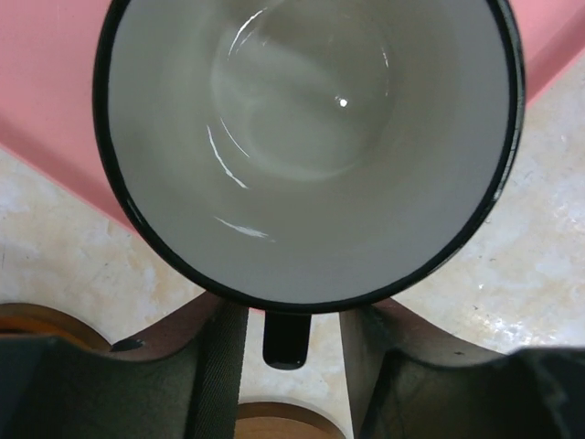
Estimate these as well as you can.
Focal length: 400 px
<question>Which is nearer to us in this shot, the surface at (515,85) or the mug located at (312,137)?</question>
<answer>The surface at (515,85) is closest.</answer>
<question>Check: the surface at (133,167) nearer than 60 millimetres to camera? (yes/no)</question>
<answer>No</answer>
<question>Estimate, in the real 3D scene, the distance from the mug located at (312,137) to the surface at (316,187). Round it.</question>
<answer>That's roughly 2 centimetres.</answer>
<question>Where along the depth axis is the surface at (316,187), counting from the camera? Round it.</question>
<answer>It's roughly 11 centimetres from the lens.</answer>
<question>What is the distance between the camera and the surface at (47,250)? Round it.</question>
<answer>The depth is 21 centimetres.</answer>
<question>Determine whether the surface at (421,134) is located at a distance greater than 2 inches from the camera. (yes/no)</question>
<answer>Yes</answer>
